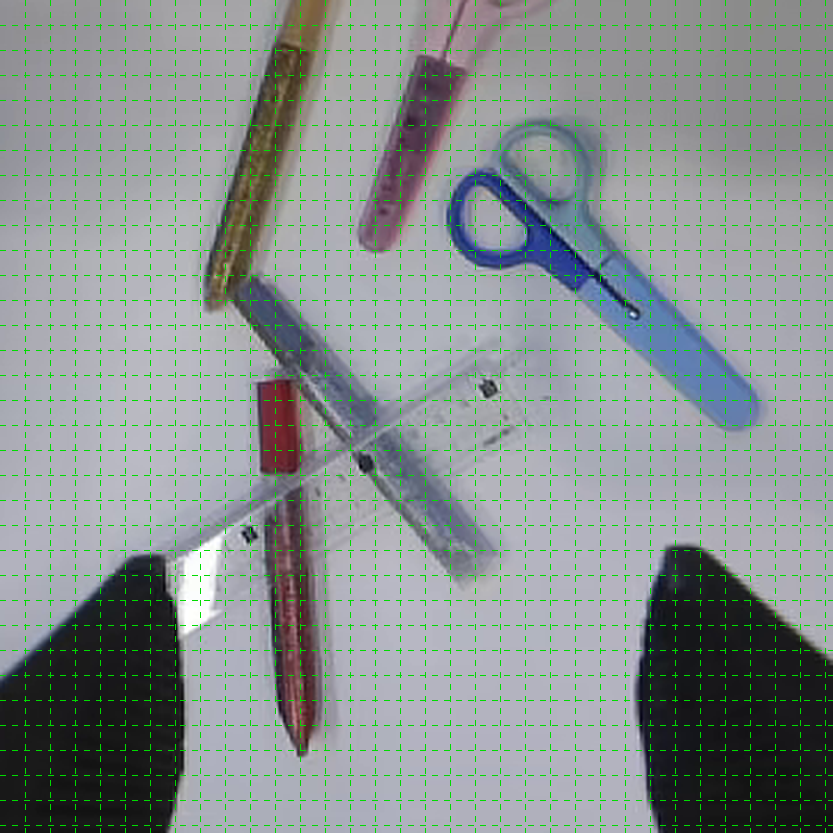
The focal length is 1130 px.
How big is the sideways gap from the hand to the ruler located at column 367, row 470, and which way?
9 mm to the left.
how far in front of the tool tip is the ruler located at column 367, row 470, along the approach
232 mm.
